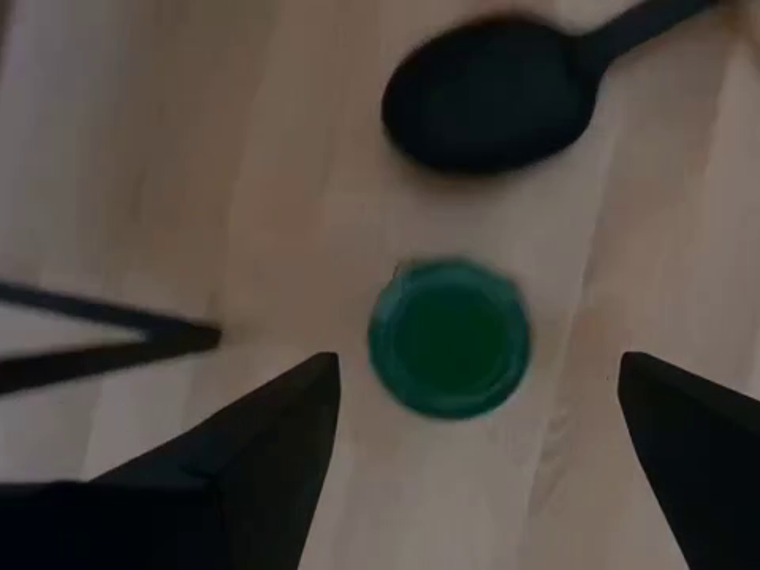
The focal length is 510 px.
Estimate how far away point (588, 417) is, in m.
0.243
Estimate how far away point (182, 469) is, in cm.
6.0
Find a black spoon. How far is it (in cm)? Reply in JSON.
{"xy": [488, 102], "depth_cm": 21.5}
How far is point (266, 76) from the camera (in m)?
0.245
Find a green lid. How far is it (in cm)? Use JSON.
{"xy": [450, 325], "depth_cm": 13.4}
